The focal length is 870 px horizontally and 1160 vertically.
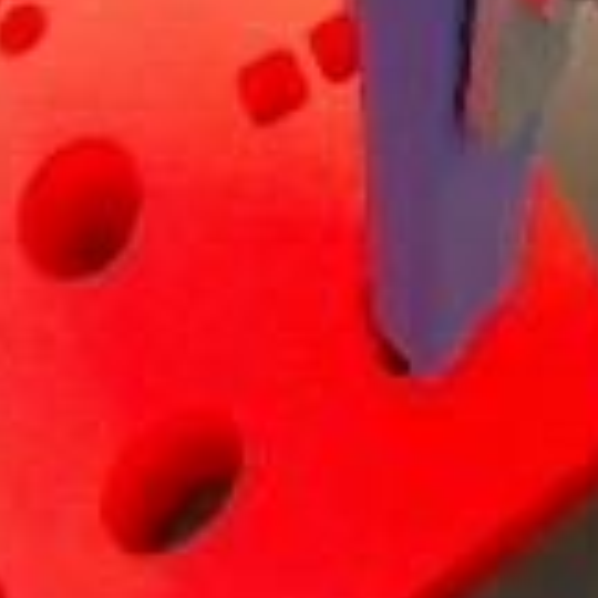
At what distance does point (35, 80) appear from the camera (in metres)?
0.271

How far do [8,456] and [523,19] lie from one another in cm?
16.6

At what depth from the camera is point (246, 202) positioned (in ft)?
0.821

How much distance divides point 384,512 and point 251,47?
0.381 feet

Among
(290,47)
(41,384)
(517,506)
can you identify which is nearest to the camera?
(517,506)

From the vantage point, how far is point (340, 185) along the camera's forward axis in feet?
0.820

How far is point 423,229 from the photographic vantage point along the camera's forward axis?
6.21 inches

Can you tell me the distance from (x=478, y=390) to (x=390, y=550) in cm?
3.9

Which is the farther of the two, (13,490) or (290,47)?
(290,47)

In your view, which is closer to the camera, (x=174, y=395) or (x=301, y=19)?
(x=174, y=395)

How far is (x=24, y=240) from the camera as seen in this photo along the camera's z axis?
0.841 feet

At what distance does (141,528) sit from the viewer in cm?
25.3

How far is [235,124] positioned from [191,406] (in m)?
0.066

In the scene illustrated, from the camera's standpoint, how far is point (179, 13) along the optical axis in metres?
0.275

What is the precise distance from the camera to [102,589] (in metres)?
0.218

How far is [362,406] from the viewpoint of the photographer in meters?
0.228

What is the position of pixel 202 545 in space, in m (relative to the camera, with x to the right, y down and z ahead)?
(-0.023, 0.045, 0.220)

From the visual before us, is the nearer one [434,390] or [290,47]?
[434,390]

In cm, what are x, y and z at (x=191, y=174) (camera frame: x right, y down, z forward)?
(-3.1, -2.7, 25.5)

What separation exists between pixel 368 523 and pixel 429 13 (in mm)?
121

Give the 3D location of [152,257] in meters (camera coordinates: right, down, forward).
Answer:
(-0.040, -0.009, 0.247)

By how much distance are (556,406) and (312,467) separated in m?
0.064

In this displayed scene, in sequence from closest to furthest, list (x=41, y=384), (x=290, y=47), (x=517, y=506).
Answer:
(x=517, y=506)
(x=41, y=384)
(x=290, y=47)
